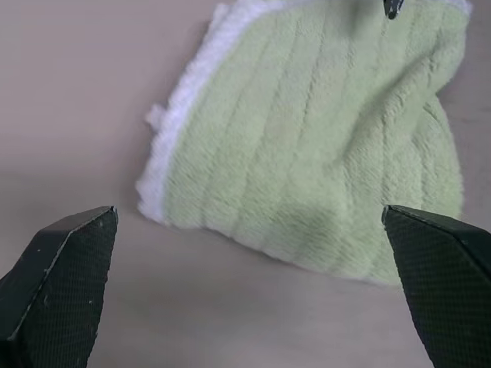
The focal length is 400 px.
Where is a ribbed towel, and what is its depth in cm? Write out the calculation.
Location: (322, 151)
Edges: (170, 97), (454, 143)
Size in the image = sqrt((454 - 170)^2 + (143 - 97)^2) = 288 px
True size ≈ 13.2 cm
Depth = focal length * true size / size in the image = 400 * 13.2 / 288 = 18.3 cm
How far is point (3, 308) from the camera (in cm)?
6.0
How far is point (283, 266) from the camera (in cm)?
15.8
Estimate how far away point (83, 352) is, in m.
0.079
